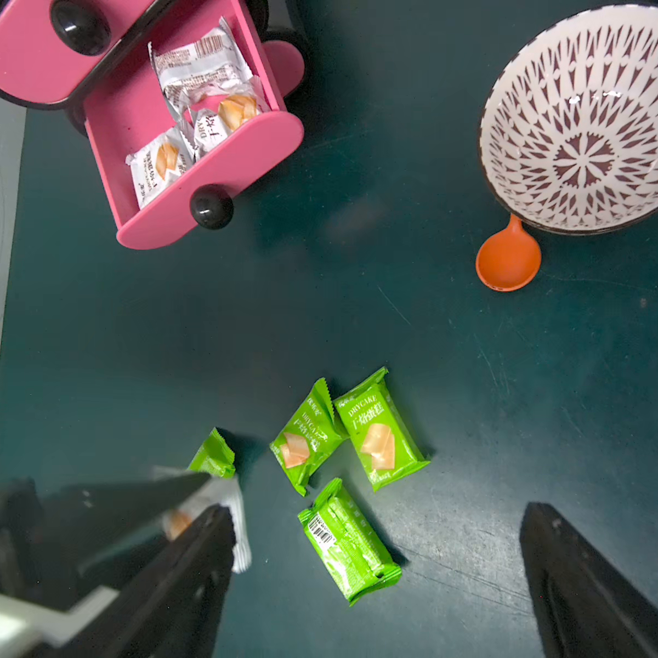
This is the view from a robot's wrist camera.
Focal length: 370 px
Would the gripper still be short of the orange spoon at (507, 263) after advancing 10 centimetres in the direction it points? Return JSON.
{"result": true}
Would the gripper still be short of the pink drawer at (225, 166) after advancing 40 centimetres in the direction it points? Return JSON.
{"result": false}
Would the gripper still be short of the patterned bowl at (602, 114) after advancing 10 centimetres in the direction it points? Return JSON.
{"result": true}
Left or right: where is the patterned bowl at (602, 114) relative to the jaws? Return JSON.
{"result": "right"}
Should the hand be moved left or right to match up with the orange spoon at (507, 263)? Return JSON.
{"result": "right"}
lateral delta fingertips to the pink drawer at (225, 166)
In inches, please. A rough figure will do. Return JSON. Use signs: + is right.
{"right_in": -4}
